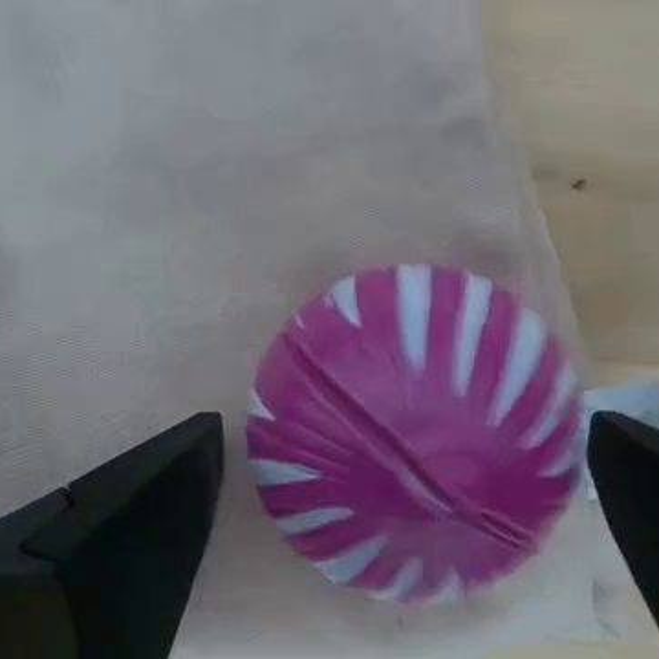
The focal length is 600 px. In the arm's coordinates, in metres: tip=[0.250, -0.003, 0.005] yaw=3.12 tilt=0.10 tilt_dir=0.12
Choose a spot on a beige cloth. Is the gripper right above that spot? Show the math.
Beige cloth: at (54, 218)
Spot straight below the gripper: (418, 433)
Offset right in the image ≈ -0.071 m
Offset up in the image ≈ 0.035 m
Image right, in the arm's axes = (cos(yaw), sin(yaw)) = (cos(3.12), sin(3.12)) = (-1.000, 0.022)
Image up, in the arm's axes = (-sin(yaw), cos(yaw)) = (-0.022, -1.000)
Move = offset right × image right + offset up × image up = -0.071 × (-1.000, 0.022) + 0.035 × (-0.022, -1.000) = (0.070, -0.037) m
Target = tip + move = (0.250, -0.003) + (0.070, -0.037) = (0.320, -0.040) m
Length of the move = √(0.070² + (-0.037)²) = 0.079 m
Lined up (within 0.02 m)? 0.079 ≥ 0.02, so no
